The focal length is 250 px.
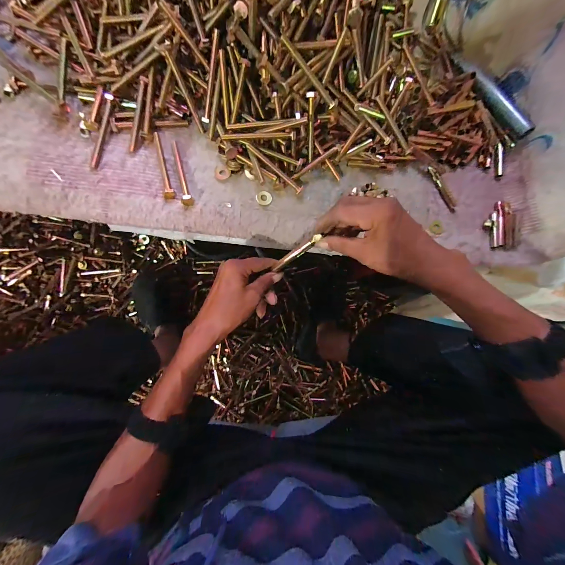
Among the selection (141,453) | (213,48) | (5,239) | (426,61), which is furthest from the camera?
(5,239)

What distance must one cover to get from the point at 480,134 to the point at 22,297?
3.544 feet

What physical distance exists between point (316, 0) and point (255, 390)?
0.758 m

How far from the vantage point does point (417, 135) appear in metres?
0.430

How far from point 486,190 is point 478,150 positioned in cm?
7.7

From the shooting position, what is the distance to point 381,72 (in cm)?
38.5

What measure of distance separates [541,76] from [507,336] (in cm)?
47.1

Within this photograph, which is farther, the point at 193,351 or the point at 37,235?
the point at 37,235

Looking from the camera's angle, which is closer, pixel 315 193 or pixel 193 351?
pixel 193 351

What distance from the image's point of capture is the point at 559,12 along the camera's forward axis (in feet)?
1.374

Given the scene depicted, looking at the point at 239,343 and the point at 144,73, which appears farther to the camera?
the point at 239,343

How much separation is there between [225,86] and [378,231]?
0.996ft

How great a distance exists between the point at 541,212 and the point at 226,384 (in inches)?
30.05

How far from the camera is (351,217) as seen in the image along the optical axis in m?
0.266

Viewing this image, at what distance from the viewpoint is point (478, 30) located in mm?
515

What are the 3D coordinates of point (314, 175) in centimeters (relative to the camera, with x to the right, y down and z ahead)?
(5.3, -17.6, 41.0)

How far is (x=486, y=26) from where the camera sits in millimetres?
506

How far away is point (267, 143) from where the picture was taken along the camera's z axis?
0.396m

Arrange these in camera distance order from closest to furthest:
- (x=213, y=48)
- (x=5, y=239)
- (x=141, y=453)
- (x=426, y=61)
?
(x=141, y=453)
(x=213, y=48)
(x=426, y=61)
(x=5, y=239)

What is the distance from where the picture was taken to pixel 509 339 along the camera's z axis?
0.246m

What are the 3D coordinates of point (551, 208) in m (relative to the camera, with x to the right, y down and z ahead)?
(0.427, -0.117, 0.395)

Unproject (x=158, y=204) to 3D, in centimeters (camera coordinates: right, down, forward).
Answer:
(-17.7, -11.2, 35.6)

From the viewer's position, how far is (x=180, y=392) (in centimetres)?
28.2
